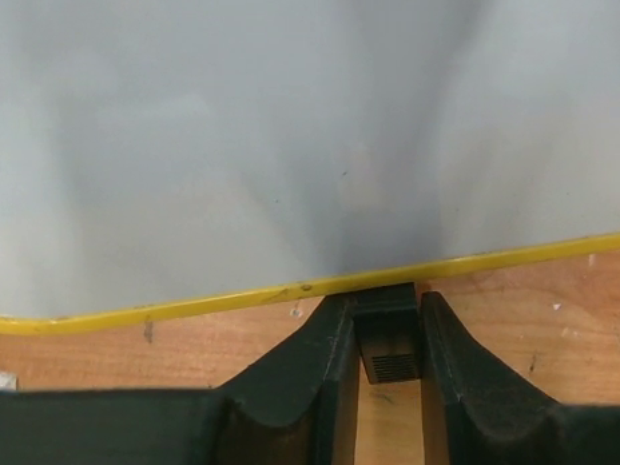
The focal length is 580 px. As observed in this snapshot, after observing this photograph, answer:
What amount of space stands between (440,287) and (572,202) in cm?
4.1

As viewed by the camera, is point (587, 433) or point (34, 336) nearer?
point (587, 433)

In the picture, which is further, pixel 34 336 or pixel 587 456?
pixel 34 336

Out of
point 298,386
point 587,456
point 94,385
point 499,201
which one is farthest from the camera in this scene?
point 94,385

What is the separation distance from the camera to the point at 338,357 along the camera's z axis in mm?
98

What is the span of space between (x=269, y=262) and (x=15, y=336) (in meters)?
0.07

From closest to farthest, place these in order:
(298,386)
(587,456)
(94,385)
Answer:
(587,456)
(298,386)
(94,385)

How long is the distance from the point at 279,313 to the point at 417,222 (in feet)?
0.14

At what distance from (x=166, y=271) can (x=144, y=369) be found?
1.09 inches

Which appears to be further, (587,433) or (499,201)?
(499,201)

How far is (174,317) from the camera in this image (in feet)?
0.52

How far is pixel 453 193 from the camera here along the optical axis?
141 mm

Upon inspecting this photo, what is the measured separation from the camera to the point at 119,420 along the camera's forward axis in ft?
0.12

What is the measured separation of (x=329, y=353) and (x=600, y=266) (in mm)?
87

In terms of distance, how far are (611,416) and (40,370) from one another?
161mm

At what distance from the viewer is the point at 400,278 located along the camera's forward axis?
150 mm

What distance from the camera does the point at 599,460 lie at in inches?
1.18

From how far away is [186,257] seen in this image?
0.503 feet

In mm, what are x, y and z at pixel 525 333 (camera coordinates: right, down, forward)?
(58, 27, 147)

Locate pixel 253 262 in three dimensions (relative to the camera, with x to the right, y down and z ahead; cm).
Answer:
(-1.4, 0.8, 15.1)

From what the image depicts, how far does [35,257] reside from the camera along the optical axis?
0.16 metres

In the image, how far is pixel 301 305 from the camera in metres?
0.16

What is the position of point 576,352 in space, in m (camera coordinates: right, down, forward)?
(0.071, 0.032, 0.146)
